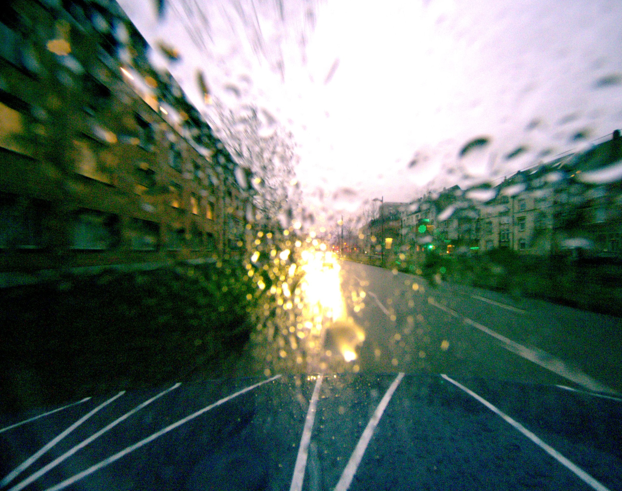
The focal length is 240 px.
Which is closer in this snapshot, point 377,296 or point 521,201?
point 377,296

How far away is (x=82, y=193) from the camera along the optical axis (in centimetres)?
1186

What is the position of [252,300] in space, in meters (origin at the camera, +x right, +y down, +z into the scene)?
(-1.72, 1.67, 7.25)

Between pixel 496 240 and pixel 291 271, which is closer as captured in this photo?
pixel 291 271

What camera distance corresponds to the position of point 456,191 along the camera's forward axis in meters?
68.1

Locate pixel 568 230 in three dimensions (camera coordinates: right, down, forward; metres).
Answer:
(38.85, -2.14, 34.00)

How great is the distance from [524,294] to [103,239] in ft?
61.5

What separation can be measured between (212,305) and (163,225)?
47.6 feet

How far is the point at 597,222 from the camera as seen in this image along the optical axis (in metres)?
30.5

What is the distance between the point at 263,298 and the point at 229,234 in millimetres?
28127

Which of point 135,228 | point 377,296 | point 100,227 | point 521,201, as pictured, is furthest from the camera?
point 521,201

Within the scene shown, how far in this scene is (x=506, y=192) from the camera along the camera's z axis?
45.1 meters

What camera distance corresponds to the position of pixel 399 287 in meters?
9.23

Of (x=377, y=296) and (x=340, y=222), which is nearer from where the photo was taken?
(x=377, y=296)

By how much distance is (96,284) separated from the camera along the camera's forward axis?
1046cm

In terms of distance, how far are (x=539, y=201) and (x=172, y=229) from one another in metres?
53.9

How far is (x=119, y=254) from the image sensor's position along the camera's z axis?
14.0m

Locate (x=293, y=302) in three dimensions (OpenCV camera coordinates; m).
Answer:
(-0.55, 1.91, 7.85)

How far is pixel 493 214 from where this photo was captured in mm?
48576

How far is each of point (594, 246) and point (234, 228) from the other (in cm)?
5078

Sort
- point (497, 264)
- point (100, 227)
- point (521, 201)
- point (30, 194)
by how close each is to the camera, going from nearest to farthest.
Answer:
point (30, 194) → point (100, 227) → point (497, 264) → point (521, 201)

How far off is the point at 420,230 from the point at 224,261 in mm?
67778

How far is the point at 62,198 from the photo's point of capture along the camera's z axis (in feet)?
35.3
